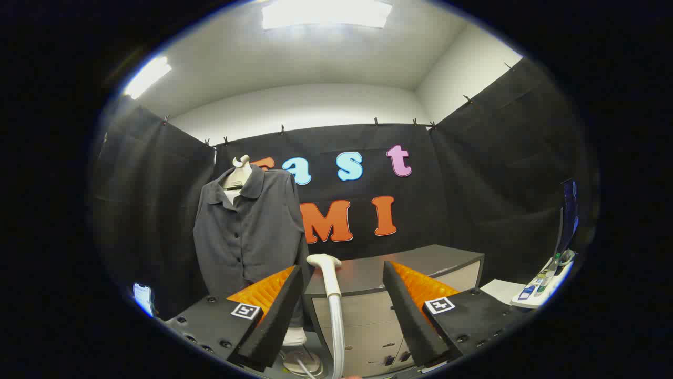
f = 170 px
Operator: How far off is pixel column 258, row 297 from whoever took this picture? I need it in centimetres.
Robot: It's about 8 cm away.
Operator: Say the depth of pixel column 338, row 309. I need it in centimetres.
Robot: Somewhere near 27 cm.
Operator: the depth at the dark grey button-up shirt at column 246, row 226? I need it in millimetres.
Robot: The dark grey button-up shirt at column 246, row 226 sits about 507 mm away.
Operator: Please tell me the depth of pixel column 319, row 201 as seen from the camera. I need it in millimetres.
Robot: It's 1269 mm away.
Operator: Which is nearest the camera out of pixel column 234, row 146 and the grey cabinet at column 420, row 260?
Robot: The grey cabinet at column 420, row 260, I think.
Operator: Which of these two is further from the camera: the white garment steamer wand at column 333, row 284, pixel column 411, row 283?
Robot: I think the white garment steamer wand at column 333, row 284.
